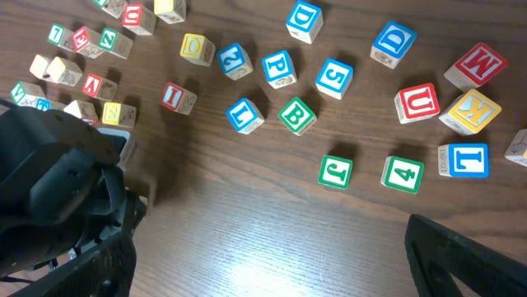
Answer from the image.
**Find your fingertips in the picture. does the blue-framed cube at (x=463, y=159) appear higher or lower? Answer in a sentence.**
The blue-framed cube at (x=463, y=159) is higher in the picture.

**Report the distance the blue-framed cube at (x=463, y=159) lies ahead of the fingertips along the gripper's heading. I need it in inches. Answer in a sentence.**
Counting only the direction the gripper points, the blue-framed cube at (x=463, y=159) is ahead of the jaw tips by 5.7in.

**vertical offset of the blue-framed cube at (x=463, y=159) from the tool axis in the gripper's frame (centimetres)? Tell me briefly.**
You'd move 3.9cm down.

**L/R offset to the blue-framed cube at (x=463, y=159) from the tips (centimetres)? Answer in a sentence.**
Centering the tool tip on the blue-framed cube at (x=463, y=159) calls for a sideways translation of 18.3cm right.

